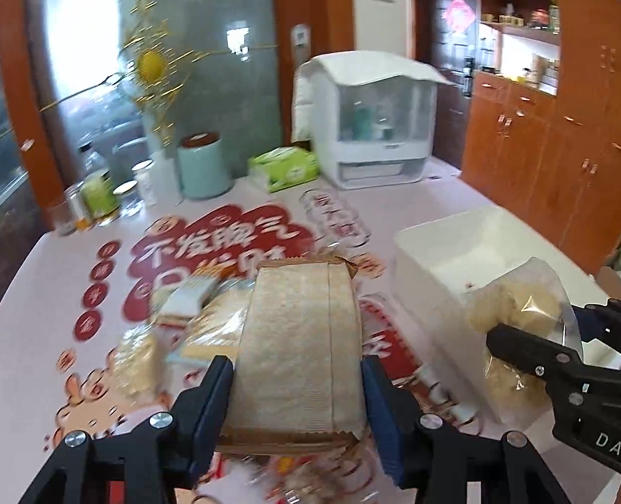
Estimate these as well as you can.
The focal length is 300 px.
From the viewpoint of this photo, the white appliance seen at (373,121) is 58.5 cm away.
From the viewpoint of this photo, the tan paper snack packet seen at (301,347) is 12.3 cm away.
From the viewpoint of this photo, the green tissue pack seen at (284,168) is 63.9 cm away.
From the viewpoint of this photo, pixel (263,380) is 10.9 cm away.
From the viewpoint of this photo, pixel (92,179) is 53.3 cm away.
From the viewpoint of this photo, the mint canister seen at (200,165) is 59.7 cm away.
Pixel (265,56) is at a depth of 61.5 cm.
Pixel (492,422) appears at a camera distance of 24.3 cm.
